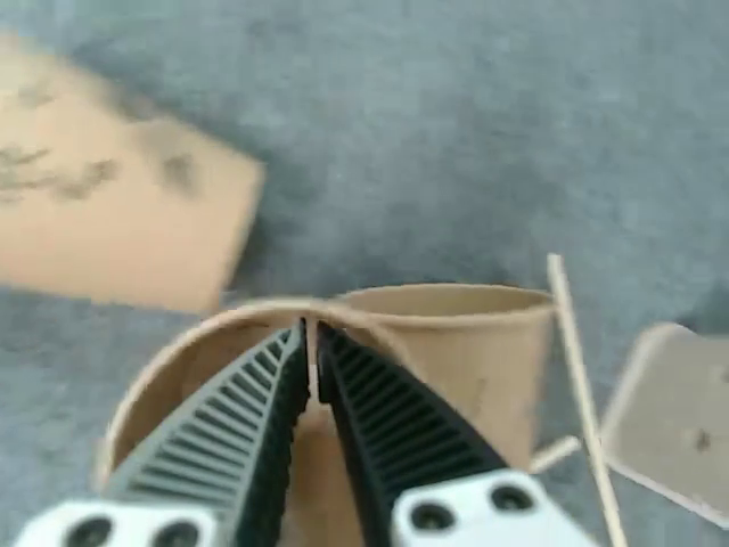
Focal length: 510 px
Estimate the distance from the camera to the paper cup located at 456,342. Use centimeters.
15.1 centimetres
Need depth of the spot at pixel 412,385 from the camera. Use centimeters.
10.8 centimetres
which one closer to camera, the spot at pixel 88,274 or the spot at pixel 190,23?
The spot at pixel 88,274
From the camera, how far is the spot at pixel 601,471? Use centimeters.
22.8 centimetres
From where this photo was taken, how far away is the spot at pixel 441,455? Use centimeters.
9.0 centimetres
Give me the depth of the spot at pixel 113,101. Use centimeters.
14.5 centimetres
Judge whether the spot at pixel 311,274 lies more than 39 centimetres away from the camera.
No
